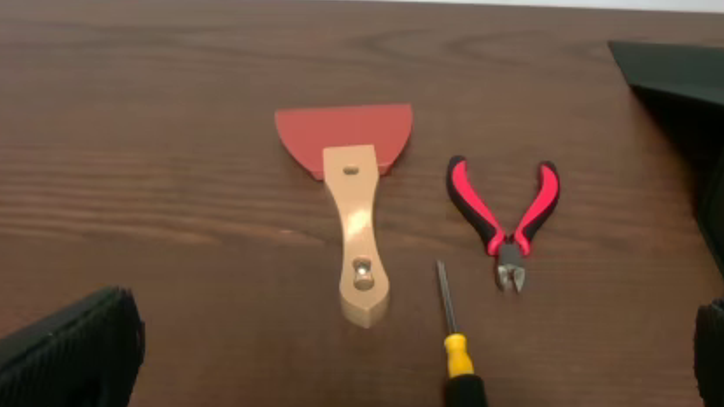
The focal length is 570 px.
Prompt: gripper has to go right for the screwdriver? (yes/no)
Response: Yes

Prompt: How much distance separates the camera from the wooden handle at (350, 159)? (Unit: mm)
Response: 366 millimetres

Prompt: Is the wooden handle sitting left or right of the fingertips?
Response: Left

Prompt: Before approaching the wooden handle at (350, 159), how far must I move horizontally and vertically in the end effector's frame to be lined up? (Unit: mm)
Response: Left 46 millimetres, then down 110 millimetres

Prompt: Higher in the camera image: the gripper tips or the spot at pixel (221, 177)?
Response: The spot at pixel (221, 177)

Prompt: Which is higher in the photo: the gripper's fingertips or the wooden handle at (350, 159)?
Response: The wooden handle at (350, 159)

